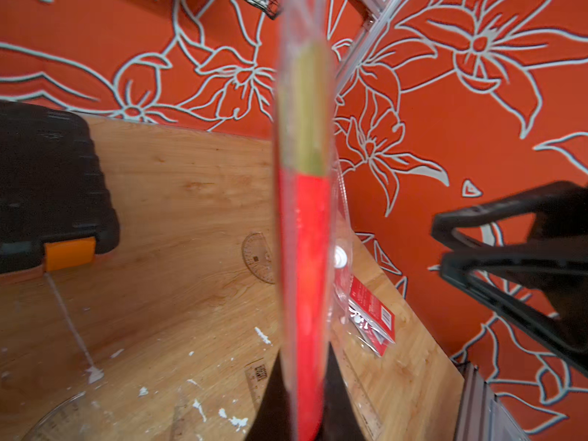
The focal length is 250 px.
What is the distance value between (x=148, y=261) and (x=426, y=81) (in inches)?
25.76

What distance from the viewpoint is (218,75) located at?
1.640 ft

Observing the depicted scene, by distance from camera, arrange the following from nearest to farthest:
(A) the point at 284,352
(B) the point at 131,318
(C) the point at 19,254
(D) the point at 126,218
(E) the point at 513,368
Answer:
(A) the point at 284,352 < (C) the point at 19,254 < (B) the point at 131,318 < (D) the point at 126,218 < (E) the point at 513,368

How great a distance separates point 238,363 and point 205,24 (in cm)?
49.5

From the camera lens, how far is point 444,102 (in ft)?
1.78

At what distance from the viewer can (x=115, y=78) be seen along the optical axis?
403 millimetres

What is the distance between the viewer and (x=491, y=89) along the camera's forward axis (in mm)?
485

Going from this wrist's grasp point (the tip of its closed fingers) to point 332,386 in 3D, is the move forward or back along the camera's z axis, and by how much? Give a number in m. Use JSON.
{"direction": "back", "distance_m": 0.025}

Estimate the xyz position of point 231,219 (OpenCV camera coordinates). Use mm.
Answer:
(-108, -3, 441)

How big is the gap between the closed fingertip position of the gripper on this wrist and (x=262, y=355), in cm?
25.9

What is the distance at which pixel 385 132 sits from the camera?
2.093 ft

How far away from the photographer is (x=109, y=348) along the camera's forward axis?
25.0cm

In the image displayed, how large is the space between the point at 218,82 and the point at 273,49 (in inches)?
5.42

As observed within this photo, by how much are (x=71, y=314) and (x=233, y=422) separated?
188 mm

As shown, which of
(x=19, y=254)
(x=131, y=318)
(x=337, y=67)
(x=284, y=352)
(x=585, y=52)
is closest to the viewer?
(x=284, y=352)

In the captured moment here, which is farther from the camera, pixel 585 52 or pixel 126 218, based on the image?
pixel 585 52

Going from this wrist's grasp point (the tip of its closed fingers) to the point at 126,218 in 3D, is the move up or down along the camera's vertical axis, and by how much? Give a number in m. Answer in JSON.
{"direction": "up", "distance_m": 0.051}

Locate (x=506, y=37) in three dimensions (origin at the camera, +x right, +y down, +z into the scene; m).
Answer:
(0.423, -0.340, 0.459)

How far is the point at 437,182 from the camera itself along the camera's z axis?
57.3 centimetres

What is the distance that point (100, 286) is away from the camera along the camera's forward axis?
277 millimetres

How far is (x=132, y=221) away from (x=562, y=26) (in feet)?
2.52

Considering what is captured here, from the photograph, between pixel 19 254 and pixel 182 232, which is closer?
pixel 19 254

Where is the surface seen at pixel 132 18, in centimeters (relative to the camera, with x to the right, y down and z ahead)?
(-23.1, -27.2, 35.9)

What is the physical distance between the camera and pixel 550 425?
49.3cm

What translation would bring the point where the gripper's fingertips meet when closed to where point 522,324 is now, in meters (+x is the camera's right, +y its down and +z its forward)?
(0.117, 0.004, 0.030)

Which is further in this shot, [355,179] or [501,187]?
[355,179]

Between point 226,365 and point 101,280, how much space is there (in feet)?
0.54
